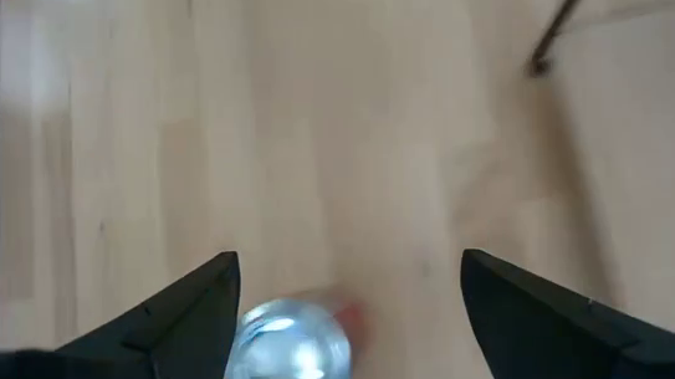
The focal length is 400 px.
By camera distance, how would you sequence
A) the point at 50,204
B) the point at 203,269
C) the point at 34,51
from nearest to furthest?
the point at 203,269 < the point at 50,204 < the point at 34,51

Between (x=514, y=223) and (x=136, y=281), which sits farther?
(x=136, y=281)

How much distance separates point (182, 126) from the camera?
0.36m

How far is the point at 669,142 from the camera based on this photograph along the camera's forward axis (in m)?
0.25

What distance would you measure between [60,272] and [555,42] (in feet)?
1.52

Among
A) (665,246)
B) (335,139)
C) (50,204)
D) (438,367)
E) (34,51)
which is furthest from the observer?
(34,51)

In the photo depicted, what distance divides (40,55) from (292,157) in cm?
30.7

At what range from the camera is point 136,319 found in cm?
6.6

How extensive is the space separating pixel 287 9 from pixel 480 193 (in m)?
0.23

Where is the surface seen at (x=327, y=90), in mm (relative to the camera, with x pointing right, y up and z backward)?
(-9, 83, -345)

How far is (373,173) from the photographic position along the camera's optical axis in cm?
32.4

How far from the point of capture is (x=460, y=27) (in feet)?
1.10

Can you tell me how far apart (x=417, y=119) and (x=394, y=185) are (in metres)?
0.06

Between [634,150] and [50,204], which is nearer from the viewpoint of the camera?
[634,150]

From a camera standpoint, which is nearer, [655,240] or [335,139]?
[655,240]

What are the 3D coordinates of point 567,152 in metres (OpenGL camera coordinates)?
(0.166, 0.027, -0.303)

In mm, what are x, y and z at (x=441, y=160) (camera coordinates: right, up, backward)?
(79, 22, -317)

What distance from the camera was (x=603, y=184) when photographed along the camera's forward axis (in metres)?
0.25

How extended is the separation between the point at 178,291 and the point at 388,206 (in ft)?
0.82

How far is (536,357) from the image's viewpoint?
7.7 cm

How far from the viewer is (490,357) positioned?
0.305 feet

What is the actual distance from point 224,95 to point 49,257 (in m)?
0.23

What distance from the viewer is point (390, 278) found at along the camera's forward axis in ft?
1.00
